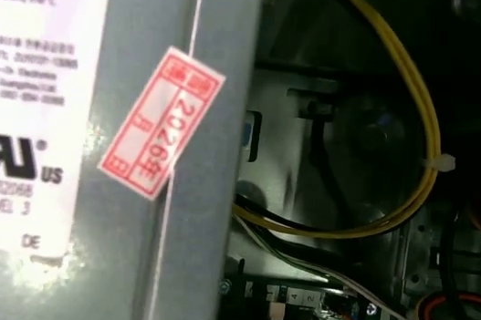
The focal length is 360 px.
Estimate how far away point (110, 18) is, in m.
0.038
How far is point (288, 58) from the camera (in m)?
0.178
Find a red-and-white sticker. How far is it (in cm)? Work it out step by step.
Location: (181, 90)
Edges: (125, 184), (198, 62)
Apparent span = √((198 - 125)² + (184 - 62)²) = 142 px
Real span ≈ 1.5 cm
Distance from the camera = focal length · real span / apparent span = 360 · 1.5 / 142 = 3.8 cm
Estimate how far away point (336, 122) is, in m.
0.191
